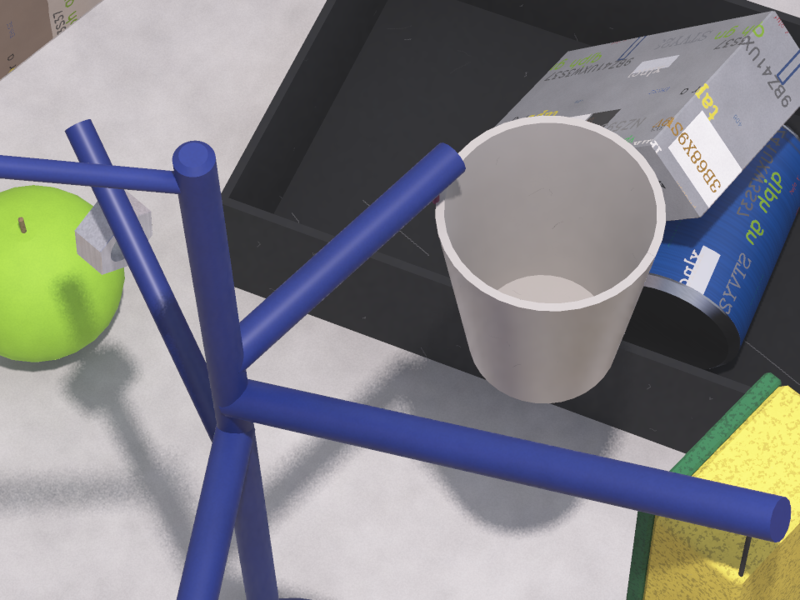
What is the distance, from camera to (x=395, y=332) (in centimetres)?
126.7

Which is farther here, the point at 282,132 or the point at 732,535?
the point at 282,132

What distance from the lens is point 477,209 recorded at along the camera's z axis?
95.5 cm

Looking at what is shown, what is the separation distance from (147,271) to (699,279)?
0.344 metres

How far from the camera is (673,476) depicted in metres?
0.800

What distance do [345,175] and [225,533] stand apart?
463mm

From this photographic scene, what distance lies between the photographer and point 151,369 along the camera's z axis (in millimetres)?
1275

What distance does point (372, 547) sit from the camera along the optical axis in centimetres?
122.7

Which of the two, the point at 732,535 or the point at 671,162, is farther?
the point at 671,162

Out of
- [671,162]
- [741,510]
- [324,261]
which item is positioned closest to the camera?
[741,510]

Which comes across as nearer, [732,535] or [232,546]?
[732,535]

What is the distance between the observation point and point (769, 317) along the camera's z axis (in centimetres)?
128.0

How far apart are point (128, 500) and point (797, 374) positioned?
12.47 inches

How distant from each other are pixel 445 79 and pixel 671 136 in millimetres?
232

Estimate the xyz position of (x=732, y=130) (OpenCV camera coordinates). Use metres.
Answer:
(0.143, -0.073, 1.162)

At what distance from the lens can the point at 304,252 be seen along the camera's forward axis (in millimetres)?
1239

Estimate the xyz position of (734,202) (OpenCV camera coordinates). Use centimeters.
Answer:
(15.2, -4.4, 122.7)

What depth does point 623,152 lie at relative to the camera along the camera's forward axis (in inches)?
36.66

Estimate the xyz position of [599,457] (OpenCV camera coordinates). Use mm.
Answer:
(60, 48, 816)

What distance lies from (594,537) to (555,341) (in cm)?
32.0

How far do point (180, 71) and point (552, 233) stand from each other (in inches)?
16.64

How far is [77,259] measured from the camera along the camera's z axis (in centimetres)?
122.6

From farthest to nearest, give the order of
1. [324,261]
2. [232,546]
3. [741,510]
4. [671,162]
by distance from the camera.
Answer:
[232,546] → [671,162] → [324,261] → [741,510]
